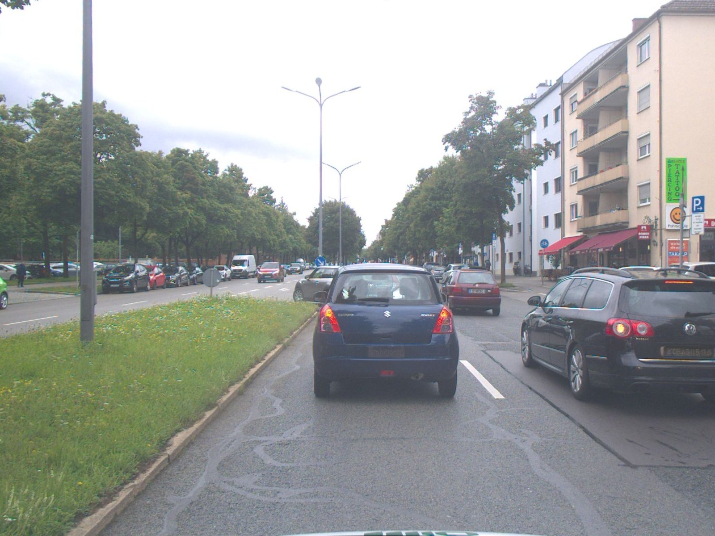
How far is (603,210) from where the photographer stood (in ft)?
163

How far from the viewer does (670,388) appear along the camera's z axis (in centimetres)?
677

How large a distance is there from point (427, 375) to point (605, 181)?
4364 centimetres

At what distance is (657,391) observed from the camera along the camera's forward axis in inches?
261

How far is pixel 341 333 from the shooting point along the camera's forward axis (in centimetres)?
787

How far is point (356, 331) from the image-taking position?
7.88 meters

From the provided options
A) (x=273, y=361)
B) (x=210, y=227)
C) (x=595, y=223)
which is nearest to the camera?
(x=273, y=361)

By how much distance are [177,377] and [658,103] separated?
39.0 m

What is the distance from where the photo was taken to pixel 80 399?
692 cm

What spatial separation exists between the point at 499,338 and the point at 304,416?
7.82m

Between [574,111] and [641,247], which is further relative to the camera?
[574,111]

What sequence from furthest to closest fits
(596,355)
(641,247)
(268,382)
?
(641,247) > (268,382) > (596,355)

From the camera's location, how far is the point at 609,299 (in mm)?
7085

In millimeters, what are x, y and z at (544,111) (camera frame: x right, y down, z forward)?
(17008, -13564, 65116)

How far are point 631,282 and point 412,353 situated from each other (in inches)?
93.3

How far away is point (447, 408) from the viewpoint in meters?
7.65

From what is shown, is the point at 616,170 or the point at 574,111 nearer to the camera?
the point at 616,170

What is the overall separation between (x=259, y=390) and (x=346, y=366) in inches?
56.3

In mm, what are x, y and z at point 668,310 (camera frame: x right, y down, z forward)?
(3028, 394, 6926)

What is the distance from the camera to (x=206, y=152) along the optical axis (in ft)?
229

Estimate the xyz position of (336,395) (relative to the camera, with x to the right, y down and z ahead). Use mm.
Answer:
(-242, 1382, 8219)

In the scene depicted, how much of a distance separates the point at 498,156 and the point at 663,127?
998 cm

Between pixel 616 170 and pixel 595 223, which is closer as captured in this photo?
pixel 616 170
